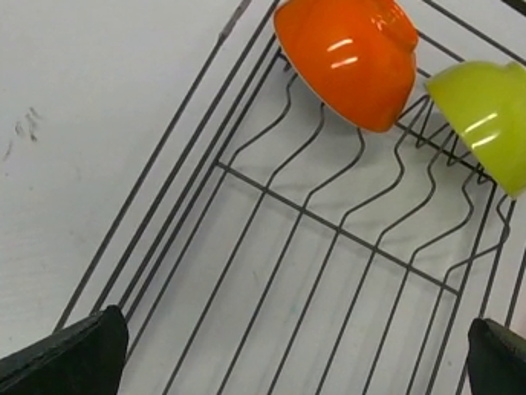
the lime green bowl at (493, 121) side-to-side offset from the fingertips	Right by 11.8cm.
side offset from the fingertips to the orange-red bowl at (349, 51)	Right by 2.2cm.
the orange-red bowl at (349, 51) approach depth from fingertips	26.3cm.
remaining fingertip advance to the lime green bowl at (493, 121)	24.1cm.
